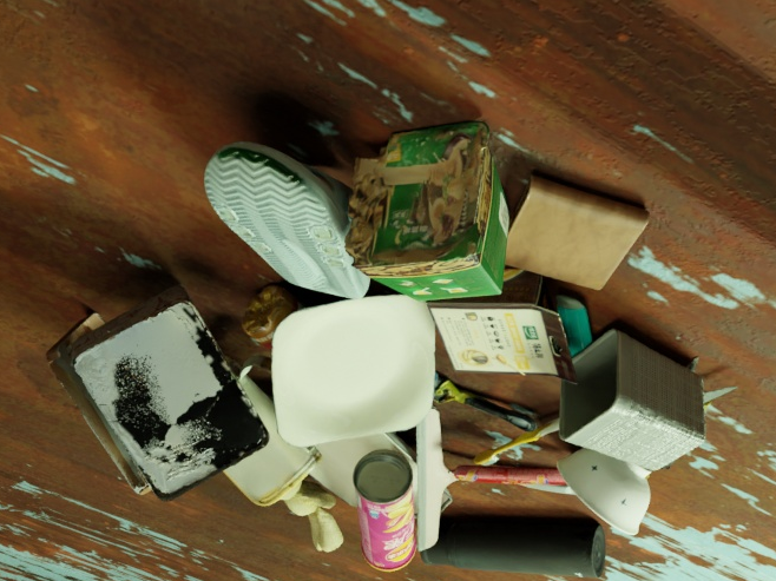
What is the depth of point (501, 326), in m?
0.976
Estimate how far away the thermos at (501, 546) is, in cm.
144.4
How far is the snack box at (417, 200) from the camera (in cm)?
85.9
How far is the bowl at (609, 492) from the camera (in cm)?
119.3
